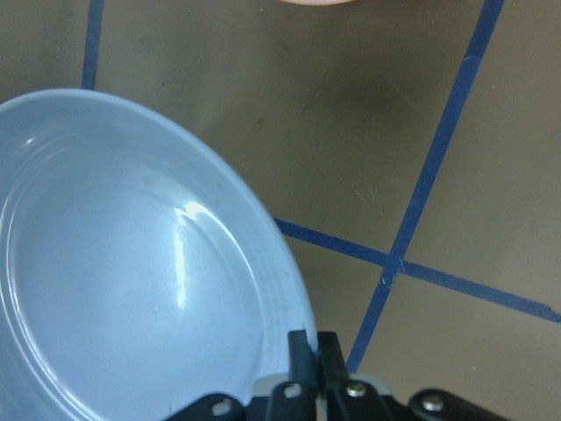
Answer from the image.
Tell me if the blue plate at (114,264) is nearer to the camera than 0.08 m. Nope
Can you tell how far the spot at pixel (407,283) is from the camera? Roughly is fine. Roughly 0.28 m
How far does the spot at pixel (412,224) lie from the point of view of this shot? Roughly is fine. Roughly 0.27 m
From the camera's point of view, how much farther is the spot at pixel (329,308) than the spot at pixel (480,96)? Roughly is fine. Roughly 0.05 m
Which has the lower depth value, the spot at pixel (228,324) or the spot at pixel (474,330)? The spot at pixel (228,324)
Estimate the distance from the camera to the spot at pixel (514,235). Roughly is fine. Roughly 0.26 m
